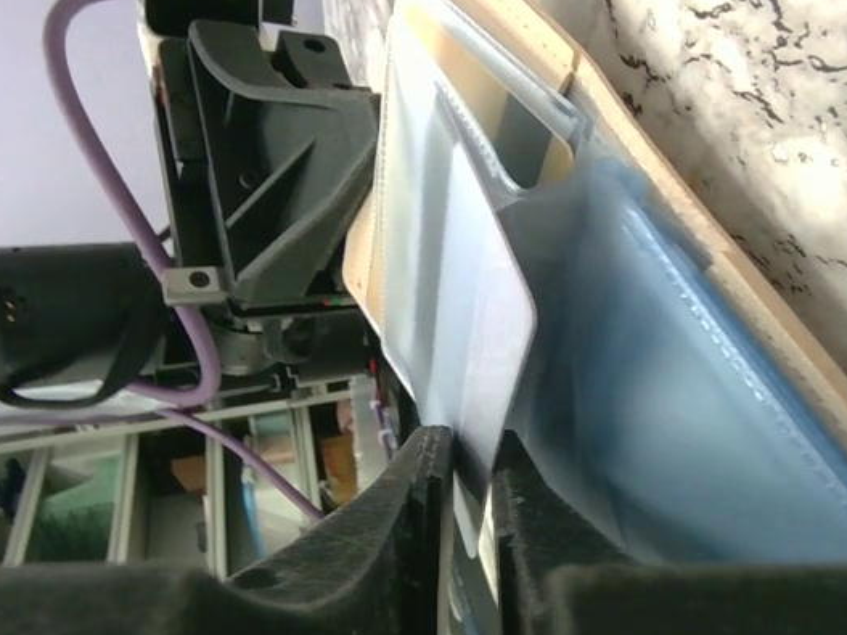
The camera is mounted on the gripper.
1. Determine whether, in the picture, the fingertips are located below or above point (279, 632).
above
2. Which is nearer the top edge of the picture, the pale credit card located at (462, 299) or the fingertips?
the pale credit card located at (462, 299)
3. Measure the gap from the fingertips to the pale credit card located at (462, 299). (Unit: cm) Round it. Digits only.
3
